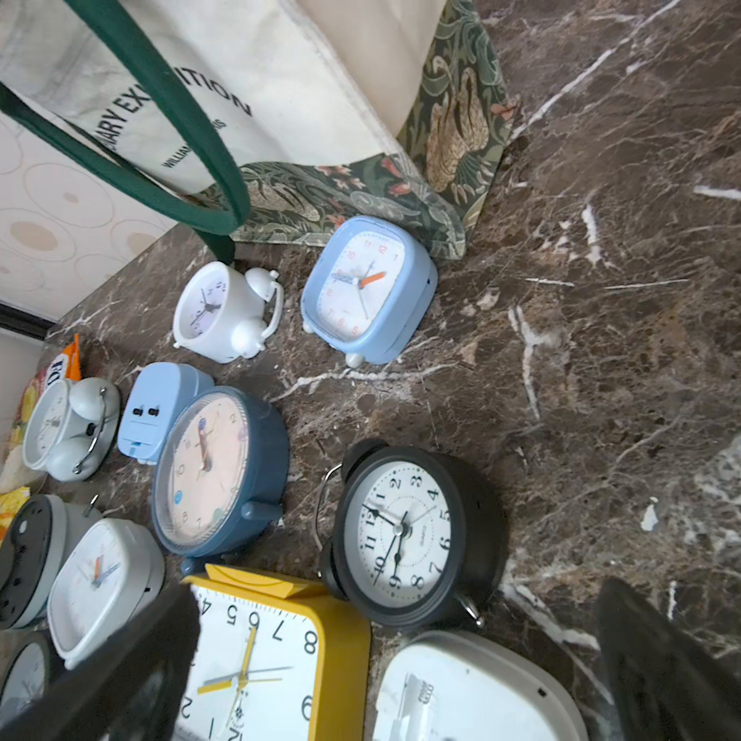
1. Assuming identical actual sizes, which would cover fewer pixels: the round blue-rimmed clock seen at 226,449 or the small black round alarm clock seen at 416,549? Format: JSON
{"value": "the round blue-rimmed clock"}
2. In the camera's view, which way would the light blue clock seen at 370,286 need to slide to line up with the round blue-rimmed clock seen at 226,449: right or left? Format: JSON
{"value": "left"}
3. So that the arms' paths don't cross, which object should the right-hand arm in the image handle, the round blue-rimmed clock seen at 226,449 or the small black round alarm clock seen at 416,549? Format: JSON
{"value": "the small black round alarm clock"}
